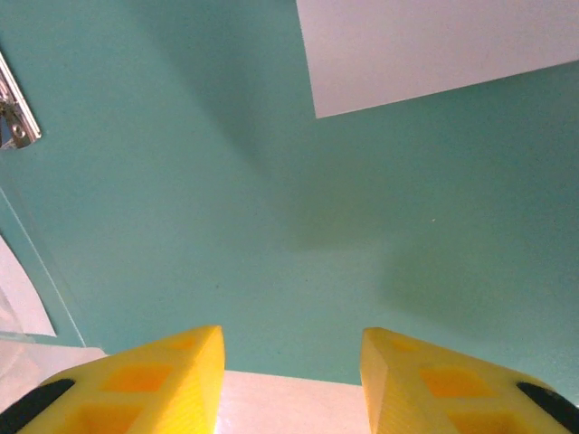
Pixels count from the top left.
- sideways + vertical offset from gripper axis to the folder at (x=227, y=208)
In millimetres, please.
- 21 millimetres left, 24 millimetres up.
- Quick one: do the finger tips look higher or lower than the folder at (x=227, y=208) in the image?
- Lower.
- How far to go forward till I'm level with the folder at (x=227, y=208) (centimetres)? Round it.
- 3 centimetres.
